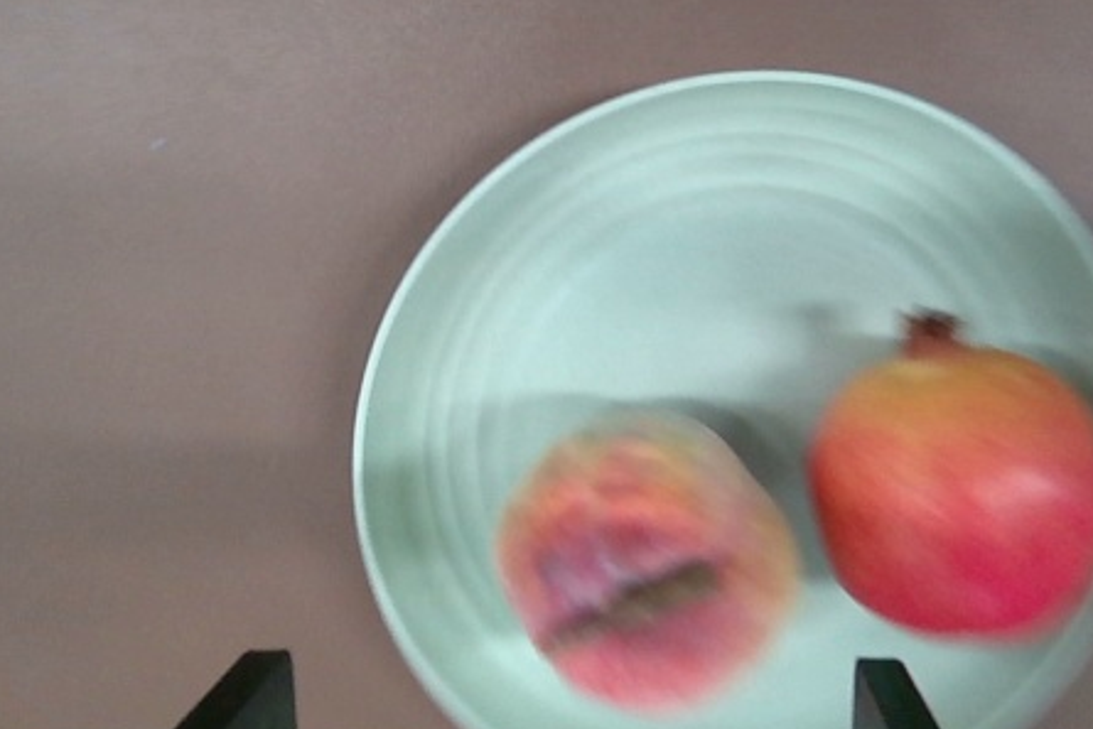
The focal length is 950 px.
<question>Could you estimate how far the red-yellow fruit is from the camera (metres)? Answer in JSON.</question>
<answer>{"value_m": 0.224}</answer>
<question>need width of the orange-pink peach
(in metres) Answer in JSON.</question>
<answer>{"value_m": 0.069}</answer>
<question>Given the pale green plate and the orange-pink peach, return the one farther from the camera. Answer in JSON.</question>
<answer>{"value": "pale green plate"}</answer>
